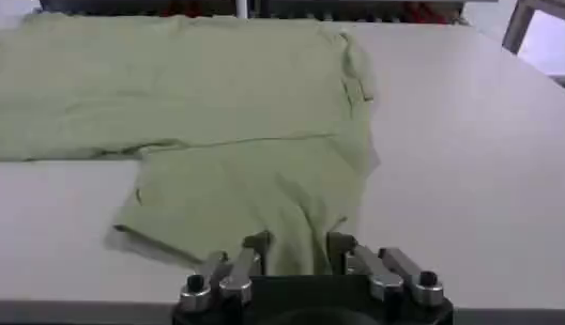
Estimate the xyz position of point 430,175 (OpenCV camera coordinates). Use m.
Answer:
(0.117, 0.011, 0.276)

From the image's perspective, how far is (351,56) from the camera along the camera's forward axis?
460mm

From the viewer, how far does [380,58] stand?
467mm

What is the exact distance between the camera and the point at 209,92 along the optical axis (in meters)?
0.39

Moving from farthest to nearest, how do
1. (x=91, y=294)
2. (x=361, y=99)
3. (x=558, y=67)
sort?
(x=558, y=67) → (x=361, y=99) → (x=91, y=294)

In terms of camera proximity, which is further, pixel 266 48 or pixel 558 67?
pixel 558 67

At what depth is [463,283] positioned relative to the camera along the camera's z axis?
0.656ft

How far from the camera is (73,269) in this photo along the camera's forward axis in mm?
207

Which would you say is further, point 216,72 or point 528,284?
point 216,72

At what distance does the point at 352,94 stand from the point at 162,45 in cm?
28.2

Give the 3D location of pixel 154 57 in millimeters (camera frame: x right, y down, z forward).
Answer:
(-166, -137, 466)

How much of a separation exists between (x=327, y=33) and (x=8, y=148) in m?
0.42

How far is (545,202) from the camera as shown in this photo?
0.825 ft

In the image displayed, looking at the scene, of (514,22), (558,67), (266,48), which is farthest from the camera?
(558,67)

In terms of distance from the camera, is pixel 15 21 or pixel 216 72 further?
pixel 15 21

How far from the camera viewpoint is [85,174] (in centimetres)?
27.6

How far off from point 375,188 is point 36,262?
226mm

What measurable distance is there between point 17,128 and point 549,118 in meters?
0.51

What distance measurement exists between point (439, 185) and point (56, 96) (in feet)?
1.26

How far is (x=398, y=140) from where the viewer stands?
1.032 feet

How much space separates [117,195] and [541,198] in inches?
12.31

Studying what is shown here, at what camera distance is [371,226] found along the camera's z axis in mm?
236

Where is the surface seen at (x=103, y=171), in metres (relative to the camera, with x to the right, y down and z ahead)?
(-0.140, 0.007, 0.279)
